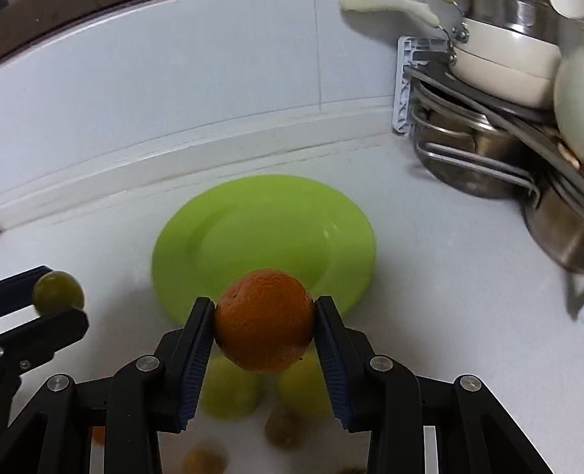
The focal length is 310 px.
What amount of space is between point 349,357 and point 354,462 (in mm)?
155

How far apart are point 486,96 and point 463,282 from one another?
0.694 ft

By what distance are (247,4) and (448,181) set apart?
346 mm

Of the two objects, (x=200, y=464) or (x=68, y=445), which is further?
(x=200, y=464)

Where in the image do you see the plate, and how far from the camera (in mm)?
(284, 222), 340 mm

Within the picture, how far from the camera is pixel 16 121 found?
0.936 ft

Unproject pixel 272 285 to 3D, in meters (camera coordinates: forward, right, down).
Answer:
(0.109, -0.007, 0.017)

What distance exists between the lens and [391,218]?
0.345 m

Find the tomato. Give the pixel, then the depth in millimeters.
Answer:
[57,291], 113 millimeters

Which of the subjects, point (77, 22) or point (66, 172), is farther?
point (66, 172)

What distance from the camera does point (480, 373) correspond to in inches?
8.22

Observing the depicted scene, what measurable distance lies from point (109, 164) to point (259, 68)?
0.254 meters

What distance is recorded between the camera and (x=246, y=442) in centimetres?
18.8

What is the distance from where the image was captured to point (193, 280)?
0.929 ft

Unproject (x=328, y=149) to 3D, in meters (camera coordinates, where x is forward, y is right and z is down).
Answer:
(0.456, 0.057, -0.132)

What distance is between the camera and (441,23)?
11.60 inches

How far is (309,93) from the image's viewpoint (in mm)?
417

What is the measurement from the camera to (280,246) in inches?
12.45
